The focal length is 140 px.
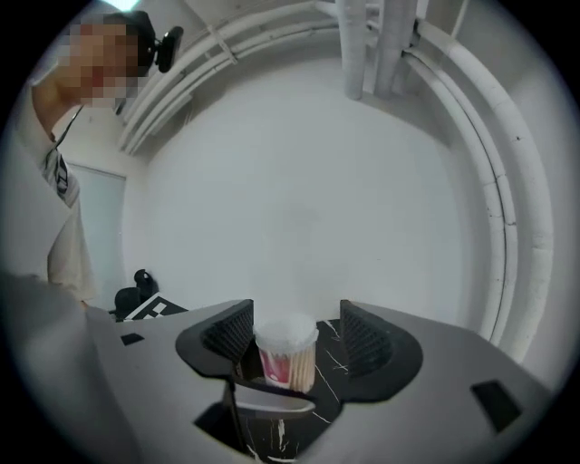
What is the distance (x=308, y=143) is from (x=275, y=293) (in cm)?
89.5

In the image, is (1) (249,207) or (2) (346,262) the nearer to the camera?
(2) (346,262)

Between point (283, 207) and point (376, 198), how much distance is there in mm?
496

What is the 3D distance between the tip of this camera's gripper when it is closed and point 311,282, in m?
0.633

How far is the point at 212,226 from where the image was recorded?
0.886 meters

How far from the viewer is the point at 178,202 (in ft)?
3.356

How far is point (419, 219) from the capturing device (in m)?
0.558

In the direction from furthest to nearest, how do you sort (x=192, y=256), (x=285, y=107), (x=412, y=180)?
(x=192, y=256)
(x=285, y=107)
(x=412, y=180)

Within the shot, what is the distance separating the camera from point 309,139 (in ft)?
2.383

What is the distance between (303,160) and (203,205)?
780 millimetres

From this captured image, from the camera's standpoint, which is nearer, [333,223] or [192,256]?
[333,223]

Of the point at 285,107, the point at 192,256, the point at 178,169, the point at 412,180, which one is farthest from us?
the point at 178,169

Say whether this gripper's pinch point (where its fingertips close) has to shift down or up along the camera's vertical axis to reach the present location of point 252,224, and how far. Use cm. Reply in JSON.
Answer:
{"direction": "up", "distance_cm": 10.2}

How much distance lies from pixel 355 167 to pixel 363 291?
0.651 metres

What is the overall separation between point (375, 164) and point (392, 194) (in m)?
0.185

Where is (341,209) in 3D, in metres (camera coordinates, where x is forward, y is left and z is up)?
(0.669, -0.255, 0.115)

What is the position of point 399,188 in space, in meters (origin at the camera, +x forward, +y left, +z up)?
(0.592, -0.565, 0.228)

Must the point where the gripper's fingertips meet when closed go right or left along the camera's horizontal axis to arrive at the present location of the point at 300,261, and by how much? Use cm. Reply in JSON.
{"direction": "right", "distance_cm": 5.6}

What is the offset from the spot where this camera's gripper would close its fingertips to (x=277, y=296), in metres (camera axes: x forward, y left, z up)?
(0.634, 0.069, -0.315)

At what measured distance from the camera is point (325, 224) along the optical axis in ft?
2.253

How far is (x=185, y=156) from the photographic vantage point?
1.047 m

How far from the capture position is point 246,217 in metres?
0.811

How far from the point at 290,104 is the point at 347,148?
55.6cm

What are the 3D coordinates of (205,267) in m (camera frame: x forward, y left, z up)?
(0.896, 0.628, -0.259)

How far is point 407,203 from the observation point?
0.579 m

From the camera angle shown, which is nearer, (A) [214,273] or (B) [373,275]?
(B) [373,275]

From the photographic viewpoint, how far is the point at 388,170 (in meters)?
0.608
